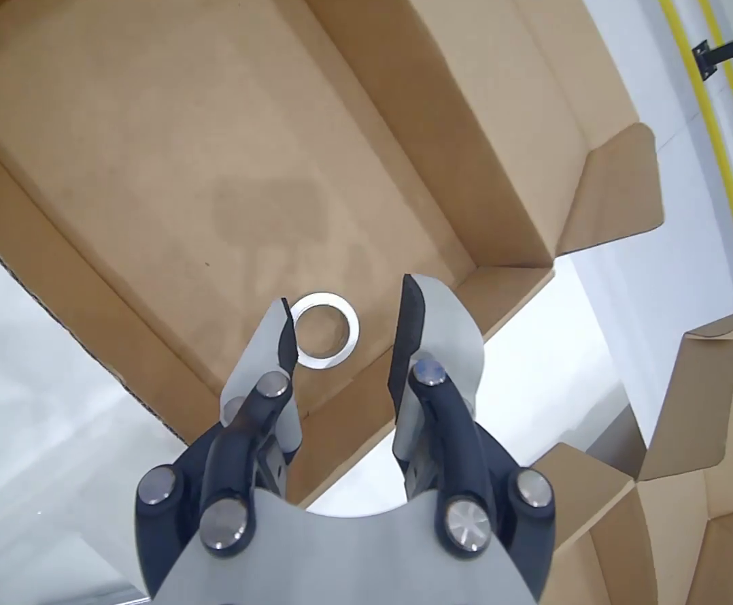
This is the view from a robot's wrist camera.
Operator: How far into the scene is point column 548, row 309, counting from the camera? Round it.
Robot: About 30 cm
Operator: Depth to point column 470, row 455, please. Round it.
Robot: About 7 cm
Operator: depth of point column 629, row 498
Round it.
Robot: About 27 cm
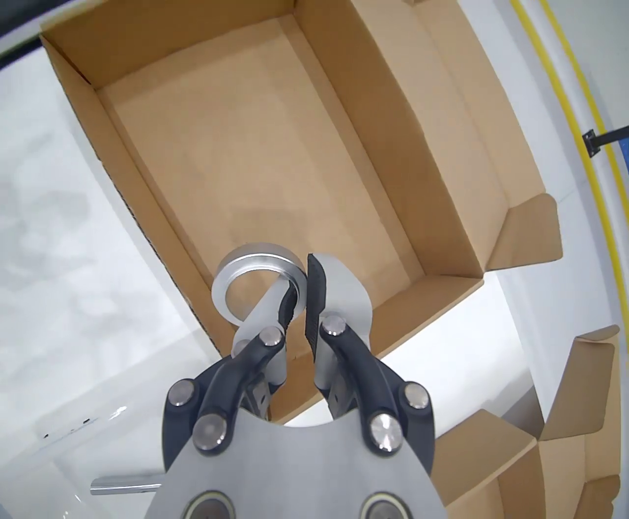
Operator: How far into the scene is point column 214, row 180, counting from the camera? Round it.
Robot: About 23 cm
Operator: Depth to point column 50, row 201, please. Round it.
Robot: About 20 cm
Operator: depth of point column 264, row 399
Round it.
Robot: About 9 cm
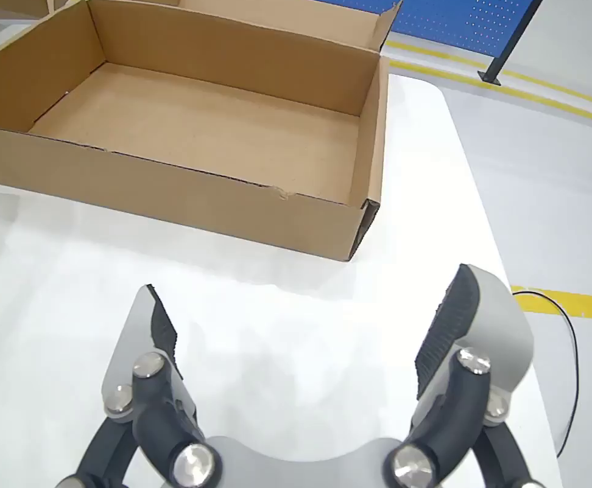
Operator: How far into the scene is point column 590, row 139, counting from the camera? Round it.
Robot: About 176 cm
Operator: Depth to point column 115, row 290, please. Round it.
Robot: About 20 cm
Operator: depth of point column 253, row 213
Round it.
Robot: About 21 cm
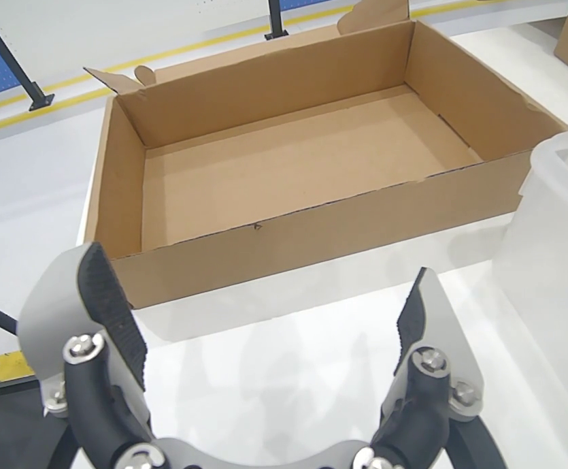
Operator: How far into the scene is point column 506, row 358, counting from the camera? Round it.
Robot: About 20 cm
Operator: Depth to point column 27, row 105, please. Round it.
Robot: About 146 cm
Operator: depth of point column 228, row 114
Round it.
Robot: About 36 cm
